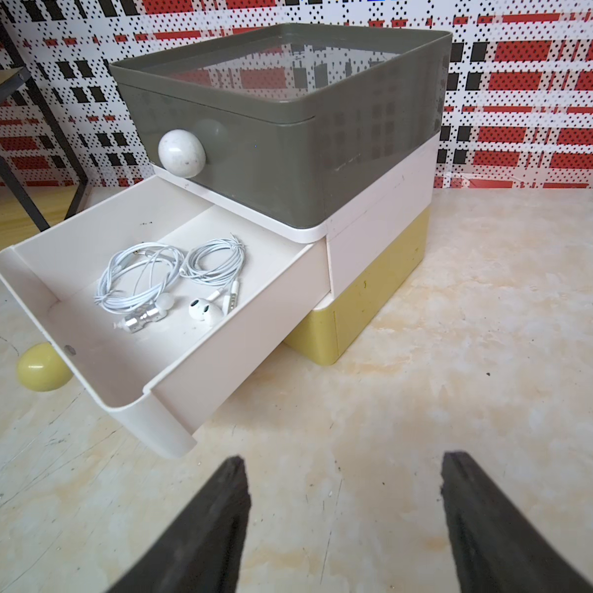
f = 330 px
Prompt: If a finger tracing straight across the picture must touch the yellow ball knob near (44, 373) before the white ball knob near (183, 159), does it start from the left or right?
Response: left

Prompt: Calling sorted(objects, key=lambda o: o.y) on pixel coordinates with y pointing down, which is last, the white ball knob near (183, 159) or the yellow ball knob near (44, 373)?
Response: the yellow ball knob

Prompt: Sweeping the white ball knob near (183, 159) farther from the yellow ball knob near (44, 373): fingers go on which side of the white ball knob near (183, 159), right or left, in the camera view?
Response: left

